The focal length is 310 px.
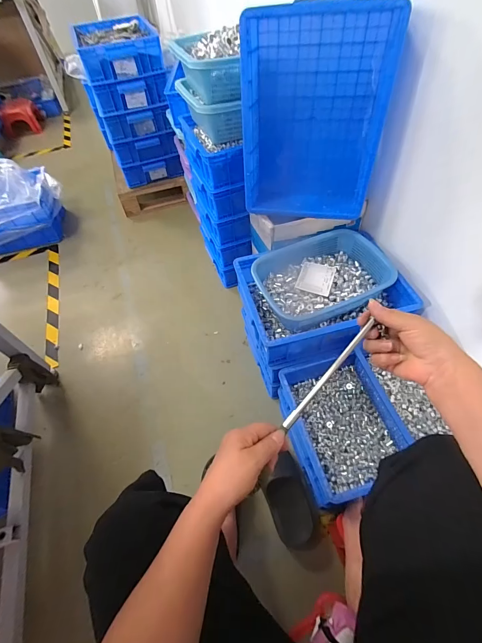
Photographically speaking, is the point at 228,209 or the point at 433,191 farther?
the point at 228,209

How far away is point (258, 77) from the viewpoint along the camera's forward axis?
2.392ft

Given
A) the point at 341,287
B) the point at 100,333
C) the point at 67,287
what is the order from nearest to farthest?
the point at 341,287 < the point at 100,333 < the point at 67,287

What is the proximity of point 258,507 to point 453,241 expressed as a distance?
0.778 metres

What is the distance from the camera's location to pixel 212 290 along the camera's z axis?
1255 mm

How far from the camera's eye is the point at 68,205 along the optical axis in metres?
1.575

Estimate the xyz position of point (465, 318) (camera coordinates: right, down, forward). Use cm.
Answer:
(50.5, -0.6, 69.1)

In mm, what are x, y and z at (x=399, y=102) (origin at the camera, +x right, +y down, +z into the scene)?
(351, -485, 681)

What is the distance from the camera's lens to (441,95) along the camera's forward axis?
1.976 ft

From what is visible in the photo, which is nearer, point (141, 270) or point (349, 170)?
point (349, 170)

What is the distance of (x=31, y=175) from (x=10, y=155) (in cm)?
70.5

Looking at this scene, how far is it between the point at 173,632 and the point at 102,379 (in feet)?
2.721

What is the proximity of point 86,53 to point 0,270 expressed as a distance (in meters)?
0.978

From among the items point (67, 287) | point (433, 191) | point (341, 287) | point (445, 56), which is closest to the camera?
point (445, 56)

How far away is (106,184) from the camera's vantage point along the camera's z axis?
1622 mm

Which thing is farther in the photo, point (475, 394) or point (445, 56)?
point (445, 56)

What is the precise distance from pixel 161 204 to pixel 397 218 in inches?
47.09

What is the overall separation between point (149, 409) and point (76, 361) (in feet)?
1.182

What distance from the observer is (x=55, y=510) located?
816 mm

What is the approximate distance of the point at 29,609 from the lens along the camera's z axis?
0.689 meters

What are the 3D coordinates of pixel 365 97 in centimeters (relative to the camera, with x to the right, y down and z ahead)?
(29.1, -52.3, 71.5)

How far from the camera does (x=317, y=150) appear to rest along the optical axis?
83.1cm

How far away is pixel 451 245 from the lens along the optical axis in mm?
687
